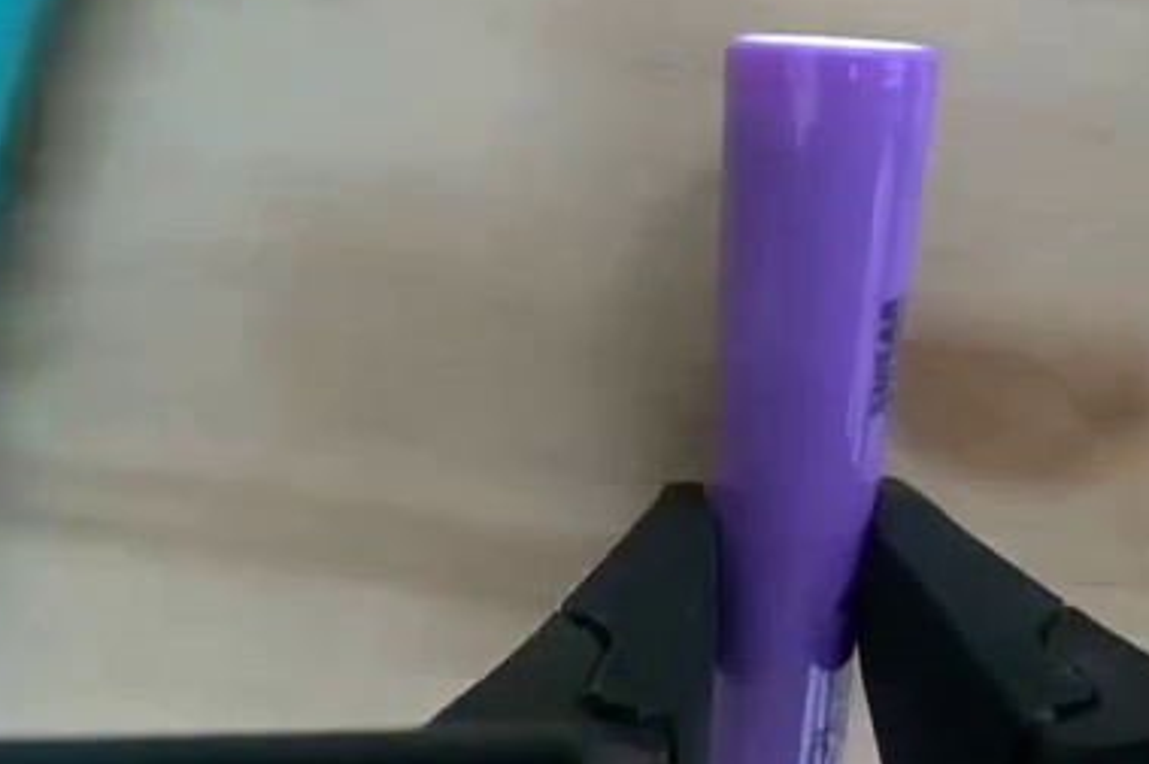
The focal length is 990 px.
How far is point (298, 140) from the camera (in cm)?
10.4
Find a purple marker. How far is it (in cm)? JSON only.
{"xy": [832, 95], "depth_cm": 7.8}
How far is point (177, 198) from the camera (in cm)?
10.6
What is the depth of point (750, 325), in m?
0.086
